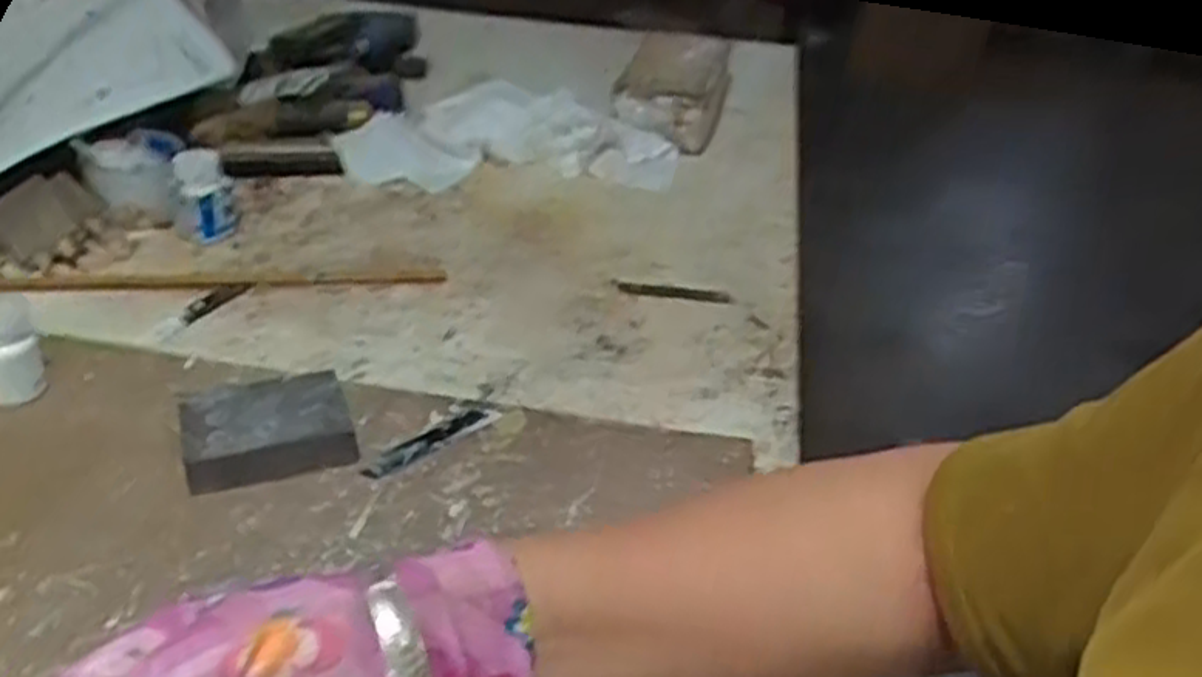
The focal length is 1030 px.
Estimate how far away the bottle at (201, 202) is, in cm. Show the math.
Edge pixels: (202, 148), (208, 244)
Actual size: about 8.3 cm
Apparent size = sqrt((208 - 202)^2 + (244 - 148)^2) = 96 px
Distance from the camera = focal length * actual size / apparent size = 1030 * 8.3 / 96 = 89.1 cm
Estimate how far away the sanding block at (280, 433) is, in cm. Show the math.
Edge pixels: (181, 447), (350, 413)
Actual size: about 10.6 cm
Apparent size = sqrt((350 - 181)^2 + (447 - 413)^2) = 172 px
Distance from the camera = focal length * actual size / apparent size = 1030 * 10.6 / 172 = 63.5 cm
